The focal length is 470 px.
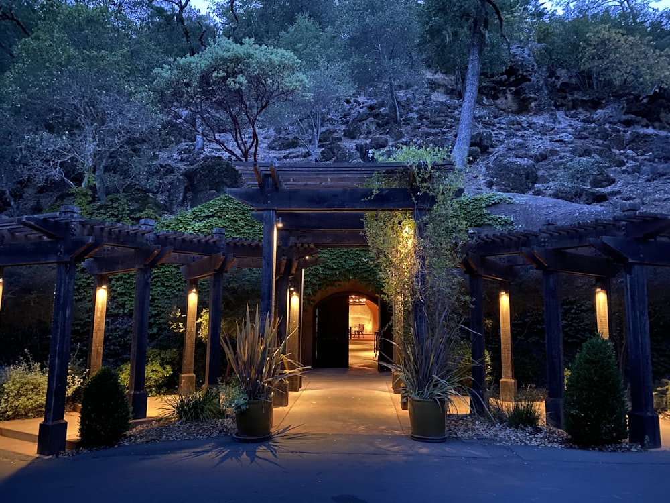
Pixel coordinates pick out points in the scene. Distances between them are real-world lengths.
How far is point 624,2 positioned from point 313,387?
1951cm

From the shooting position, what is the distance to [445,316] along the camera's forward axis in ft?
18.3

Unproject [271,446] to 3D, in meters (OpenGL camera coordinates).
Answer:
(-0.61, -1.88, -4.55)

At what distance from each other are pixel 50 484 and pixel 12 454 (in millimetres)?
1665

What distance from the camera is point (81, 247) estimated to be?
5.14m

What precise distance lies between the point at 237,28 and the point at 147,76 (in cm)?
566

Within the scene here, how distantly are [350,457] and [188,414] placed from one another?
2.38 metres

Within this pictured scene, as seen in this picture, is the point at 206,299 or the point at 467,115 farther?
the point at 467,115

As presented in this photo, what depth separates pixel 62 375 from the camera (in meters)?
5.08

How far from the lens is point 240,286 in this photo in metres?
10.5

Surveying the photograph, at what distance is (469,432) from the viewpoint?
5.19 meters

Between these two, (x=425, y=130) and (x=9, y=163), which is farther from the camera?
(x=425, y=130)

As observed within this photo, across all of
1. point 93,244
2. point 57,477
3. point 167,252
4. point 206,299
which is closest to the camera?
point 57,477

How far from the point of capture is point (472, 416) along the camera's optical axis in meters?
5.87

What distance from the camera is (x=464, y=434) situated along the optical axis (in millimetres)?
5086

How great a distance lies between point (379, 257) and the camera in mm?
6000

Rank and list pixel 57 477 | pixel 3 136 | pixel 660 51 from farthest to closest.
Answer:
1. pixel 660 51
2. pixel 3 136
3. pixel 57 477

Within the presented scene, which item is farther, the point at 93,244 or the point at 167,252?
the point at 167,252

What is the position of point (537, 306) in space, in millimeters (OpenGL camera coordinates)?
(4163, -1135, -9703)

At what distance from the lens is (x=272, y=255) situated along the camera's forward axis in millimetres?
5793

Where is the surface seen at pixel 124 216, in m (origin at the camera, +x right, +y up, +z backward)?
(-5.36, 0.89, -12.02)

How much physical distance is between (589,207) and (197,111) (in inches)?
431

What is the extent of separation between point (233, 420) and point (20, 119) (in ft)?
38.6
